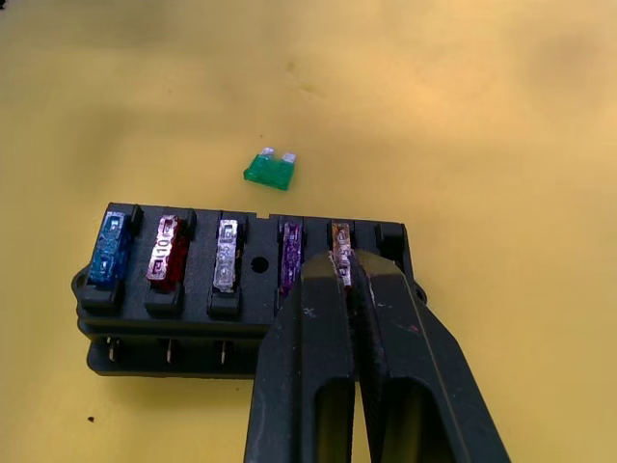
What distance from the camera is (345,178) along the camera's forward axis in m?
0.156

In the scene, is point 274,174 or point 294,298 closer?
point 294,298

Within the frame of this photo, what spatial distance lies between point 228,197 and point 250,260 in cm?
4.5

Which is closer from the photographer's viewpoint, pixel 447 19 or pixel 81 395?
pixel 81 395

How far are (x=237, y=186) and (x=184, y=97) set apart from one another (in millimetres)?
57

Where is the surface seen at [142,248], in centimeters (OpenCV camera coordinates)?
(-4.9, 0.6, 10.9)

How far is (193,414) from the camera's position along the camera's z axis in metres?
0.110

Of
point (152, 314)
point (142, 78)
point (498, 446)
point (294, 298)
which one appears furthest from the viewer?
point (142, 78)

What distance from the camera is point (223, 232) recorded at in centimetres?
11.1

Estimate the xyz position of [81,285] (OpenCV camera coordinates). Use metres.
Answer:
(-0.066, 0.017, 0.108)

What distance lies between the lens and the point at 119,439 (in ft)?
0.344

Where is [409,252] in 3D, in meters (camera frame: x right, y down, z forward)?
(0.031, 0.008, 0.120)

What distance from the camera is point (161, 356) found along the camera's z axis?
0.109 meters

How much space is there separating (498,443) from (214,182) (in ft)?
0.418

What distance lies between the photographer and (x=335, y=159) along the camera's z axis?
0.161 metres

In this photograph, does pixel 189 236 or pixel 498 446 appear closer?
pixel 498 446

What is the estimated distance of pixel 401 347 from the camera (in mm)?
63

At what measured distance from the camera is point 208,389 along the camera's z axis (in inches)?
4.48

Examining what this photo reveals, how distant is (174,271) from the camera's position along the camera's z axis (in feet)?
0.337

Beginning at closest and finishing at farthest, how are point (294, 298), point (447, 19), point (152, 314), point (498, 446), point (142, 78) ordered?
point (498, 446), point (294, 298), point (152, 314), point (142, 78), point (447, 19)

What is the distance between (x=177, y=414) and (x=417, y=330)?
0.081 meters

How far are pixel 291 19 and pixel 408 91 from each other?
0.260ft
